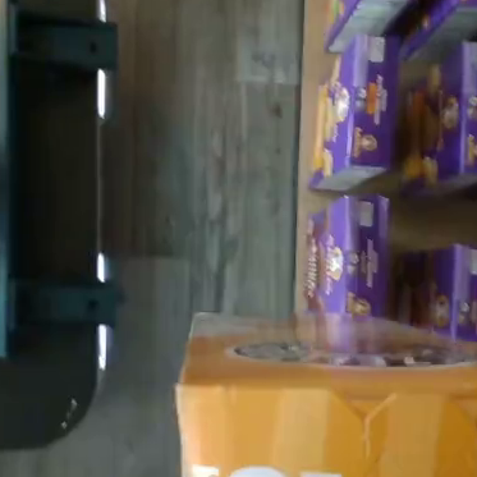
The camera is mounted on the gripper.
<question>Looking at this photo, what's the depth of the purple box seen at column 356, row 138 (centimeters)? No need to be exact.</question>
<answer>Approximately 81 cm</answer>
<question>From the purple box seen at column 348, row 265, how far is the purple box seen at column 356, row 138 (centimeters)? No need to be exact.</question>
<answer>Approximately 13 cm</answer>
